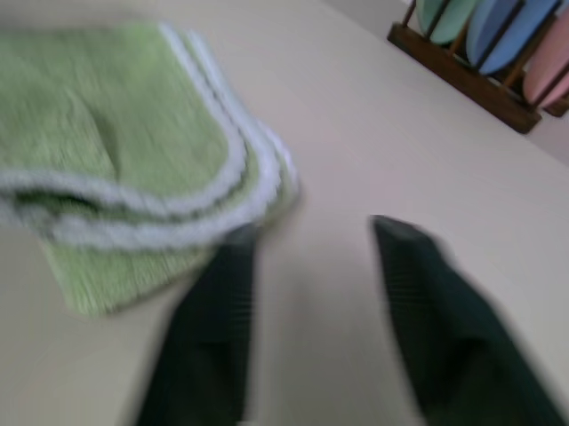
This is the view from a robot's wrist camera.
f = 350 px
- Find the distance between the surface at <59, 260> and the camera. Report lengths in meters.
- About 0.135 m.
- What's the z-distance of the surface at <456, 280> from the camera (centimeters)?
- About 6.9 cm.
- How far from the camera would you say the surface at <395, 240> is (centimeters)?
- About 8.3 cm.
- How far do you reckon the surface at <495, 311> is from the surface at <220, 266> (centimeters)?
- About 5.4 cm.
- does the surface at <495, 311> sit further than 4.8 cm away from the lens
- Yes.
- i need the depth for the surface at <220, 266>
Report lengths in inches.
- About 2.9 in.
